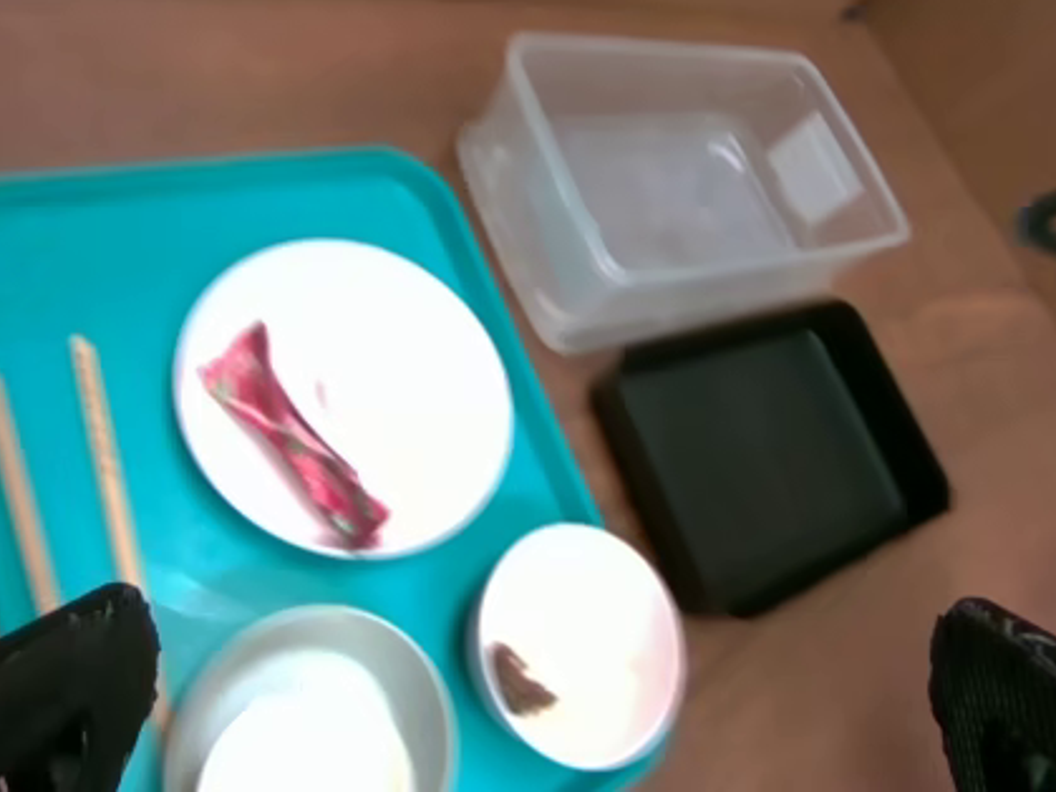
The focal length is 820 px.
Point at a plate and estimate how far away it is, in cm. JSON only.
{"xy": [384, 359], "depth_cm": 48.9}
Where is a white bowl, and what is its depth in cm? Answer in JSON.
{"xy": [575, 606], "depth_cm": 47.1}
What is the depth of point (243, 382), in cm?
42.6
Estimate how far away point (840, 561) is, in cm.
59.3
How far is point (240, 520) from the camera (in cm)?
41.5
